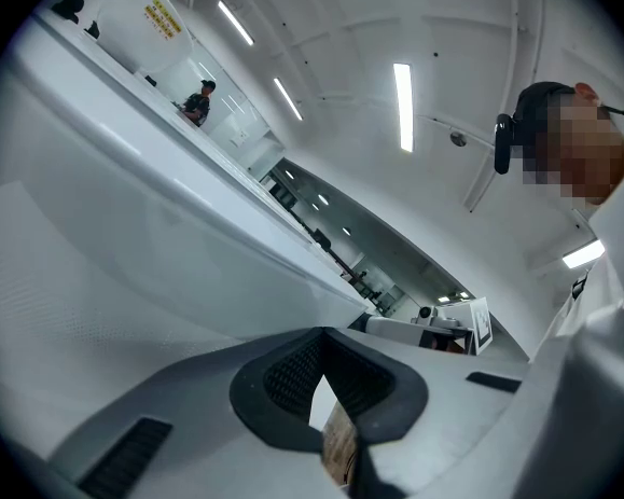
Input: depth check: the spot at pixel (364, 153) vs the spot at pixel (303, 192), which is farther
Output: the spot at pixel (303, 192)
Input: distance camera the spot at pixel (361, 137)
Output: 321 cm
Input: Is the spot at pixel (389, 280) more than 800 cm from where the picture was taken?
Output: no
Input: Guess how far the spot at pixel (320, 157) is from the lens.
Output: 401 cm
